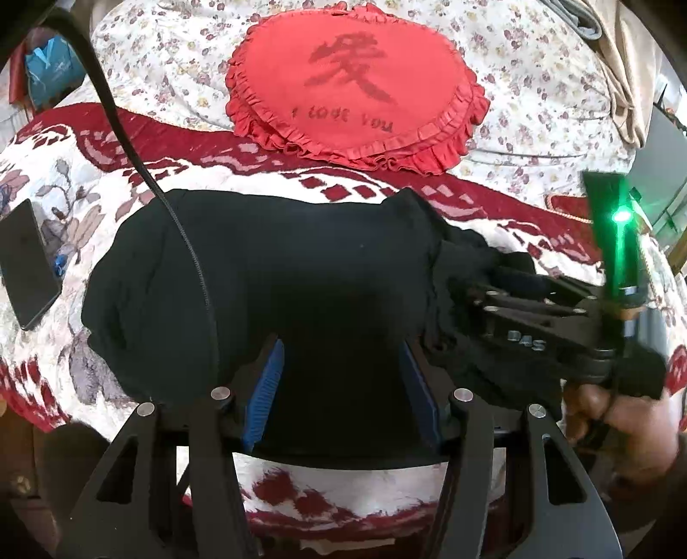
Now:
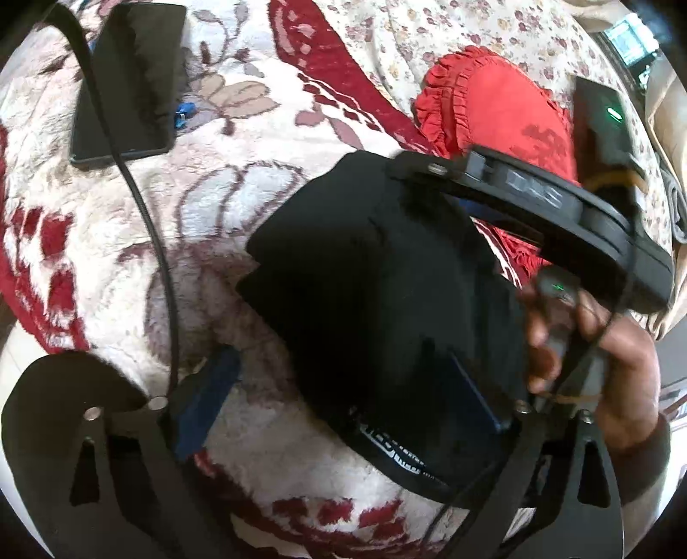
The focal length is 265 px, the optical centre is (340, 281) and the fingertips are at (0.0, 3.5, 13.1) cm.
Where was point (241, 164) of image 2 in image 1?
[87, 276]
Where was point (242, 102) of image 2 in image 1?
[85, 231]
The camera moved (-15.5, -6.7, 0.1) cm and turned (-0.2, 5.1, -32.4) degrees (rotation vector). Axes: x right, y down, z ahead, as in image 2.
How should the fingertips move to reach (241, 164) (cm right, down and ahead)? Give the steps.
In image 1: (87, 276)
Lens distortion: too large to triangulate
Estimated depth: about 14.1 cm
Right of the camera: about -6.0 cm
Down from the camera: about -7.1 cm
From the fingertips = (right, down, depth) - fingertips = (-6.0, -7.1, 14.1) - (0.0, 3.5, 13.1) = (-6.0, -10.6, 1.0) cm
If I closed now, would that point be between the fingertips? no
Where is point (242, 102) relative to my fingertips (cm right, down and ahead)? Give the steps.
In image 1: (85, 231)
Lens distortion: too large to triangulate
Estimated depth: about 17.0 cm
Right of the camera: about -8.0 cm
Down from the camera: about -14.8 cm
From the fingertips = (right, down, depth) - fingertips = (-8.0, -14.8, 17.0) - (0.0, 3.5, 13.1) = (-8.0, -18.3, 3.9) cm
If I closed now, would that point be between the fingertips? no
